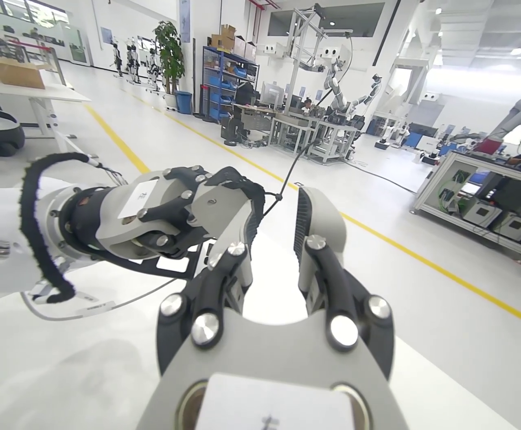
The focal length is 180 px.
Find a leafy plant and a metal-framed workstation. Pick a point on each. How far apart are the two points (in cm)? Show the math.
Leafy plant: at (167, 38), depth ≈ 419.1 cm
Metal-framed workstation: at (489, 214), depth ≈ 218.6 cm
Difference across the image ≈ 641.8 cm
Depth difference = 419.1 - 218.6 = 200.5 cm
Straight-line distance = √(difference across the image² + depth difference²) = √(641.8² + 200.5²) = 672.4 cm
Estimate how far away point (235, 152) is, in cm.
330.5
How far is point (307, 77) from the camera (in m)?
4.562
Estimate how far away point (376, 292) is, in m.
1.330
